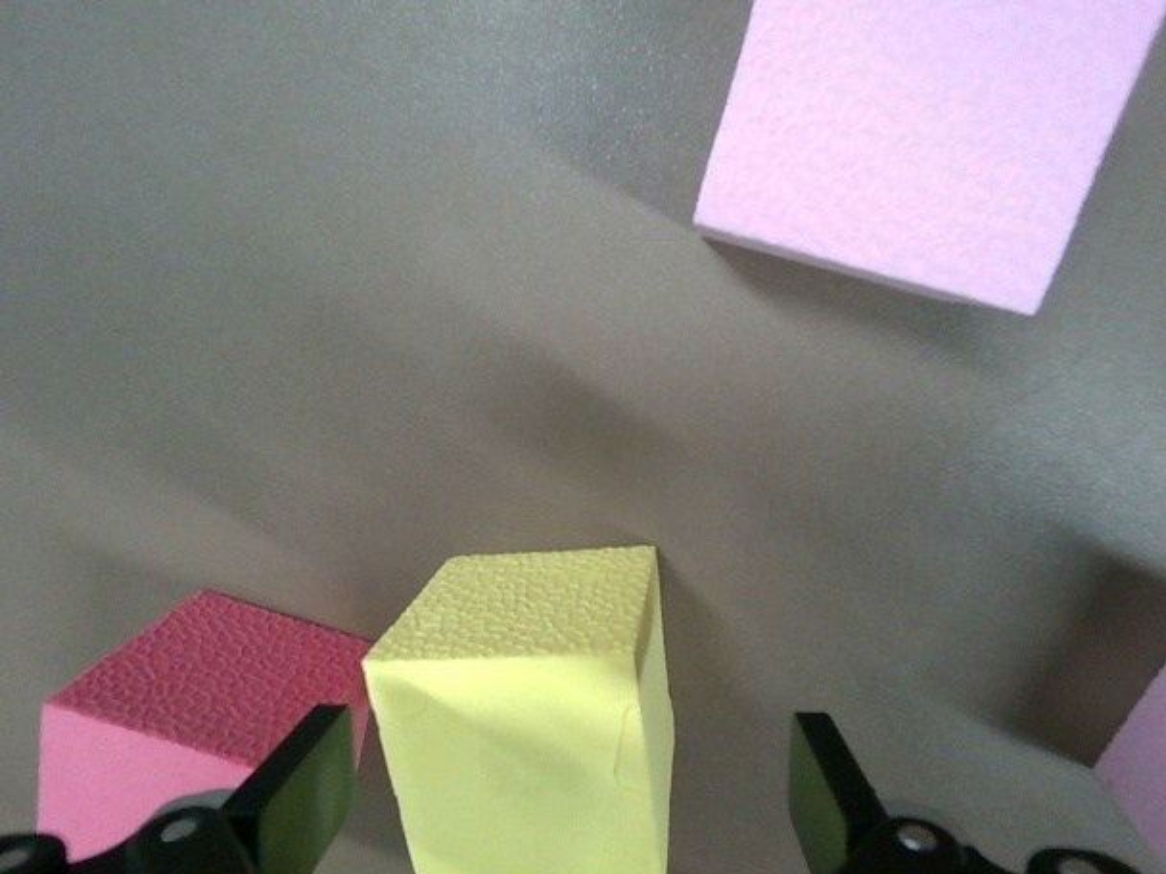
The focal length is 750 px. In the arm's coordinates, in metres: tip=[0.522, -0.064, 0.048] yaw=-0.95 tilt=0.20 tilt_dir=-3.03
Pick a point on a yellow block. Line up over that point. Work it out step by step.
Yellow block: at (518, 685)
Spot straight below the gripper: (573, 749)
Offset right in the image ≈ -0.011 m
Offset up in the image ≈ 0.018 m
Image right, in the arm's axes = (cos(yaw), sin(yaw)) = (cos(-0.95), sin(-0.95)) = (0.582, -0.813)
Image up, in the arm's axes = (-sin(yaw), cos(yaw)) = (0.813, 0.582)
Move = offset right × image right + offset up × image up = -0.011 × (0.582, -0.813) + 0.018 × (0.813, 0.582) = (0.008, 0.019) m
New position = tip + move = (0.522, -0.064) + (0.008, 0.019) = (0.530, -0.045) m
Length of the move = √(0.008² + 0.019²) = 0.021 m
Already lined up (within 0.02 m)? 0.021 ≥ 0.02, so no
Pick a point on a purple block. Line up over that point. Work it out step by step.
Purple block: at (1165, 761)
Spot straight below the gripper: (573, 749)
Offset right in the image ≈ 0.150 m
Offset up in the image ≈ -0.025 m
Image right, in the arm's axes = (cos(yaw), sin(yaw)) = (cos(-0.95), sin(-0.95)) = (0.582, -0.813)
Image up, in the arm's axes = (-sin(yaw), cos(yaw)) = (0.813, 0.582)
Move = offset right × image right + offset up × image up = 0.150 × (0.582, -0.813) + (-0.025) × (0.813, 0.582) = (0.067, -0.136) m
New position = tip + move = (0.522, -0.064) + (0.067, -0.136) = (0.589, -0.200) m
Length of the move = √(0.067² + (-0.136)²) = 0.152 m
Already lined up (within 0.02 m)? 0.152 ≥ 0.02, so no
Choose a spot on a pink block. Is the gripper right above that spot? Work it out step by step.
Pink block: at (909, 144)
Spot straight below the gripper: (573, 749)
Offset right in the image ≈ 0.059 m
Offset up in the image ≈ 0.121 m
Image right, in the arm's axes = (cos(yaw), sin(yaw)) = (cos(-0.95), sin(-0.95)) = (0.582, -0.813)
Image up, in the arm's axes = (-sin(yaw), cos(yaw)) = (0.813, 0.582)
Move = offset right × image right + offset up × image up = 0.059 × (0.582, -0.813) + 0.121 × (0.813, 0.582) = (0.133, 0.022) m
New position = tip + move = (0.522, -0.064) + (0.133, 0.022) = (0.655, -0.042) m
Length of the move = √(0.133² + 0.022²) = 0.135 m
Lined up (within 0.02 m)? 0.135 ≥ 0.02, so no
